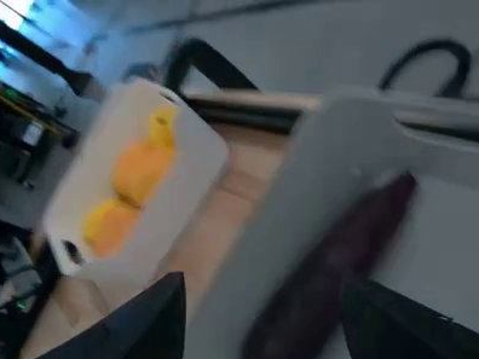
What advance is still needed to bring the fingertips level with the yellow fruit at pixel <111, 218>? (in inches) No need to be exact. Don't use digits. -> Eleven inches
